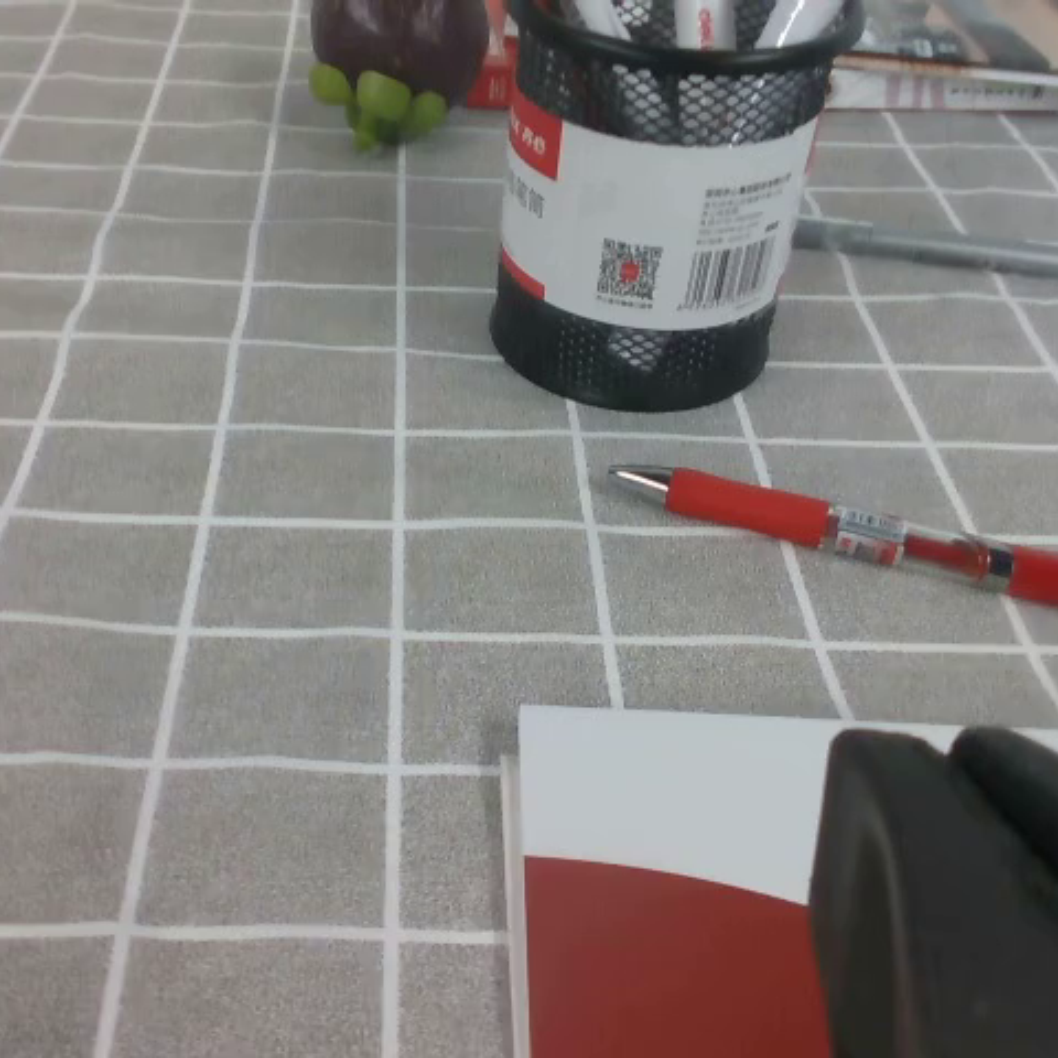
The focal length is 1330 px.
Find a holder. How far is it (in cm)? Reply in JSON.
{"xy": [664, 221], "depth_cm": 34.2}
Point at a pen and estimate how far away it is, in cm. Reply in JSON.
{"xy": [873, 532], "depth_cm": 33.2}
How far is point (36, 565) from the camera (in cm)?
32.3
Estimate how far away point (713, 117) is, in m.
0.324
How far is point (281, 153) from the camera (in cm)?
50.0
